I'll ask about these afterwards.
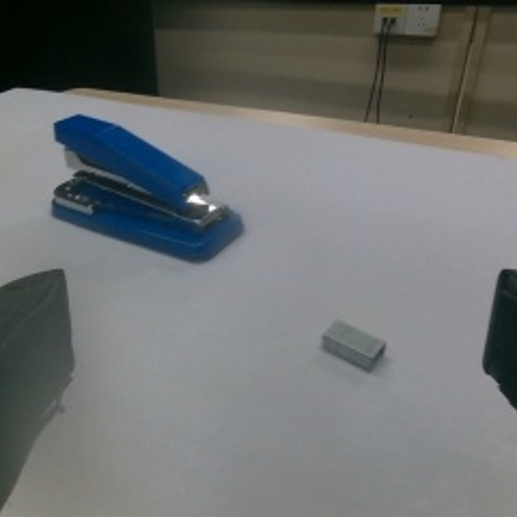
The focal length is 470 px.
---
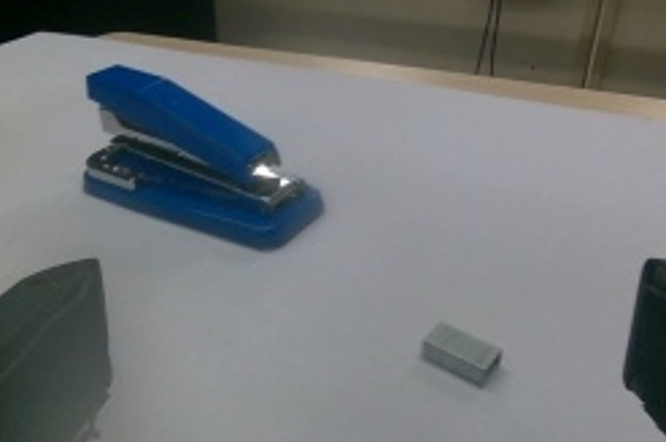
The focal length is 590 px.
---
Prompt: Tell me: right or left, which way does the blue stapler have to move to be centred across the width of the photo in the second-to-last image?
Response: right

